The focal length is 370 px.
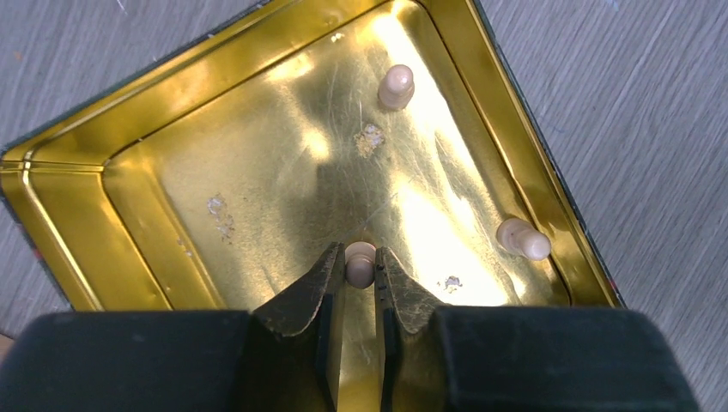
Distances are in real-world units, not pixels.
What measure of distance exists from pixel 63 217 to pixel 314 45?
0.121 meters

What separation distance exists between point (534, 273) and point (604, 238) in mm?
38

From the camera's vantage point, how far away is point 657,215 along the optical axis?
172mm

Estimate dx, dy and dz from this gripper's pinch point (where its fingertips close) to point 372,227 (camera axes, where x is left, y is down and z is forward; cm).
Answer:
(-0.6, -0.9, 2.2)

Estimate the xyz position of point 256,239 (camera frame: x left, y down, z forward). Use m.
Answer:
(0.050, 0.014, 0.174)

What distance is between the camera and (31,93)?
172 mm

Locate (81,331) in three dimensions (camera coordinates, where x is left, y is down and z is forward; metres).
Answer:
(0.025, 0.011, 0.033)

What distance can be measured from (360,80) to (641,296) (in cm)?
16.8

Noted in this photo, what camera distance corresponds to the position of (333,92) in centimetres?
16.6

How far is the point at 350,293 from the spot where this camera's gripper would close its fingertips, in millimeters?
34

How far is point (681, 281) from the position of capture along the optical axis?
17.5 cm

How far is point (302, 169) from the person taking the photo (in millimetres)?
170

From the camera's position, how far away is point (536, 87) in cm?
16.7

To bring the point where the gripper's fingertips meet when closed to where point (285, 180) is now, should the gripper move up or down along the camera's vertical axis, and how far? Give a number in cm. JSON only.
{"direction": "up", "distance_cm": 3.1}

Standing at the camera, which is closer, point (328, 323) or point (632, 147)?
point (328, 323)

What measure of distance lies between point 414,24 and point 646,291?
16.6 cm

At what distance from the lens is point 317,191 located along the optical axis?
17.1 centimetres

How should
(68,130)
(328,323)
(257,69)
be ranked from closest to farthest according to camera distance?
(328,323), (68,130), (257,69)

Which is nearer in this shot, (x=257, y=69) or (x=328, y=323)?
(x=328, y=323)

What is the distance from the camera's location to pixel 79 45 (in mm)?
170

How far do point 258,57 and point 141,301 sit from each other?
116mm

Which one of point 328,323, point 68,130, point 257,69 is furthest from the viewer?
point 257,69

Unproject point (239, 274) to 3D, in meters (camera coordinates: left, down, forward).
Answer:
(0.059, 0.031, 0.175)

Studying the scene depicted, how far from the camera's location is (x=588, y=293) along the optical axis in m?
0.141

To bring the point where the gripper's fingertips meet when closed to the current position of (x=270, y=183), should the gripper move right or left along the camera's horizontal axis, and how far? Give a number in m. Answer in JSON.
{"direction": "left", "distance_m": 0.040}

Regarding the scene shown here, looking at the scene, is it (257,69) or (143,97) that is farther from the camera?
(257,69)

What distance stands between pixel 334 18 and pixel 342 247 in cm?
9.3
